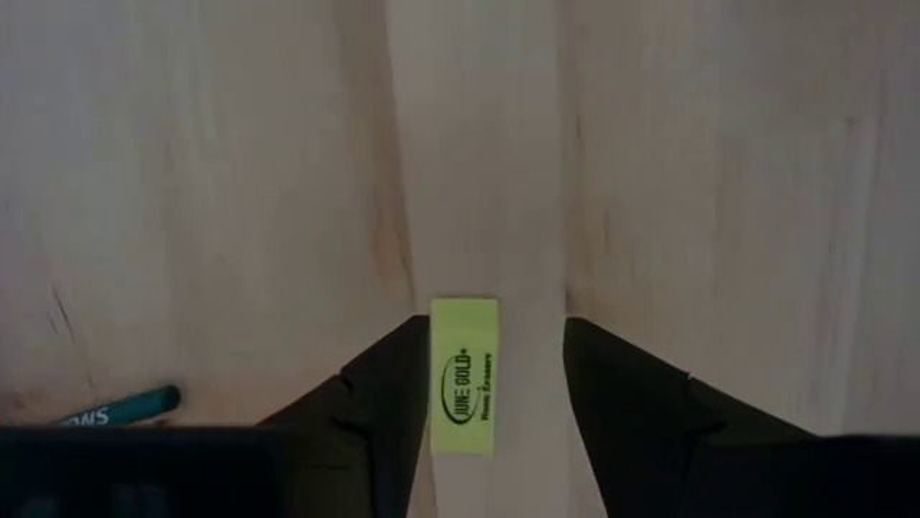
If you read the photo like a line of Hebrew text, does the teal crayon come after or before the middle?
after

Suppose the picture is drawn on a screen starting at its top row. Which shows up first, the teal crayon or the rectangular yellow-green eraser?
the rectangular yellow-green eraser

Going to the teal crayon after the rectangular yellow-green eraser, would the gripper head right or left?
left

